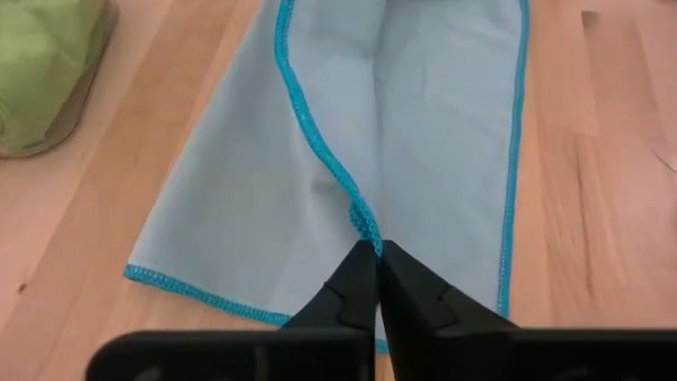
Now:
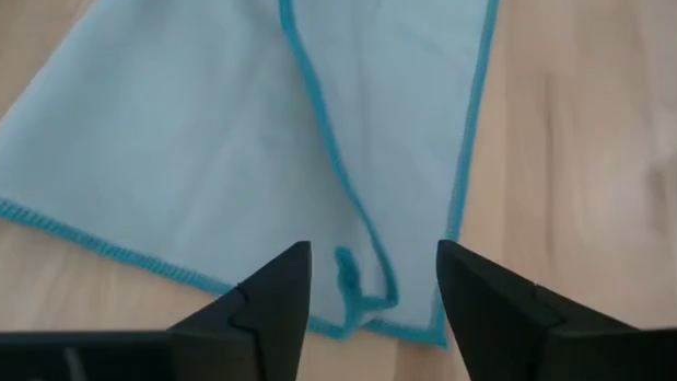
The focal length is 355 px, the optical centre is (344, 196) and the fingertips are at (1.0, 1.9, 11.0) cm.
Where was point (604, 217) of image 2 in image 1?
[637, 261]
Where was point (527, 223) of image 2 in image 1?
[569, 270]
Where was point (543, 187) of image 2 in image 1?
[579, 236]
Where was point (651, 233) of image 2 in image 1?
out of view
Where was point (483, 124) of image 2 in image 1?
[522, 182]
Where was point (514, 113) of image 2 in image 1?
[548, 171]
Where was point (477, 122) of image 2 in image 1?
[516, 180]
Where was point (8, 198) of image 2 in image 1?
[161, 271]
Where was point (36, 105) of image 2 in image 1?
[172, 197]
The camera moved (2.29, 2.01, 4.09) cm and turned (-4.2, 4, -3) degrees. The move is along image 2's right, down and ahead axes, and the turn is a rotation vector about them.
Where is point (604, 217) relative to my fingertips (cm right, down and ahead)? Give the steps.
Match in image 1: (637, 261)
Lens distortion: small
Without the rotation = (637, 261) rotated by (4.2, -4, 3) degrees = (592, 245)
Shift in y = 245 − 217 = 28 px
Pixels from centre = 245 − 196 = 49 px
Depth = (focal length × move down − pixels from centre × move ahead) ÷ shift = (355 × 2.01 − 49 × 4.09) ÷ 28 = (713.55 − 200.41) ÷ 28 = 513.14 ÷ 28 = 18.3 cm
Right of the camera ≈ 13.6 cm
Down from the camera ≈ 1.1 cm
From the fingertips = (right, down, depth) − fingertips = (13.6, 1.1, 18.3) − (1.0, 1.9, 11.0) = (12.6, -0.8, 7.3) cm
Between the fingers? no
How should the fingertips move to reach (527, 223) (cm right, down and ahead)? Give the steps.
Match in image 1: (569, 270)
Lens distortion: small
Without the rotation = (569, 270) rotated by (4.2, -4, 3) degrees = (530, 251)
Shift in y = 251 − 223 = 28 px
Pixels from centre = 251 − 196 = 55 px
Depth = (focal length × move down − pixels from centre × move ahead) ÷ shift = (355 × 2.01 − 55 × 4.09) ÷ 28 = (713.55 − 224.95) ÷ 28 = 488.6 ÷ 28 = 17.4 cm
Right of the camera = (x − centre x) × depth ÷ focal length = (527 − 344) × 17.4 ÷ 355 = 9.0 cm
Down from the camera = (y − centre y) × depth ÷ focal length = (223 − 196) × 17.4 ÷ 355 = 1.3 cm
From the fingertips = (right, down, depth) − fingertips = (9.0, 1.3, 17.4) − (1.0, 1.9, 11.0) = (8.0, -0.6, 6.4) cm
Between the fingers? no
